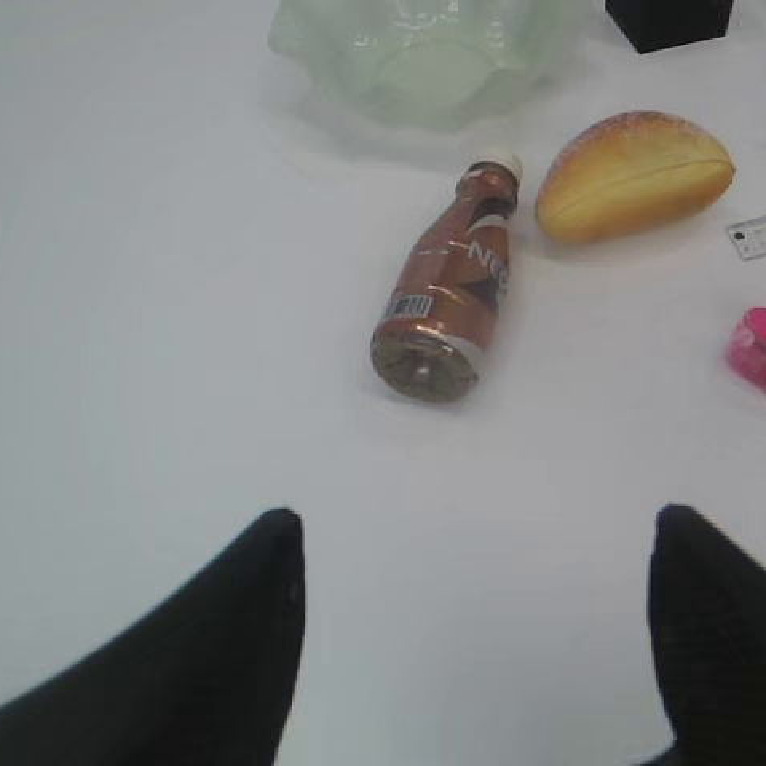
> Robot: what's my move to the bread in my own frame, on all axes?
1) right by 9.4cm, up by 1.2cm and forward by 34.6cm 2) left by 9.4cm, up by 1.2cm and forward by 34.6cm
1
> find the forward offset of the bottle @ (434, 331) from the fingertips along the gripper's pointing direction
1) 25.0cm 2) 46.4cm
1
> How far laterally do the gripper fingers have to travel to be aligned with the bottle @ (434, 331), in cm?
left by 1.8cm
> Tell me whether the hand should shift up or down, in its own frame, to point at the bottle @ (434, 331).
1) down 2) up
1
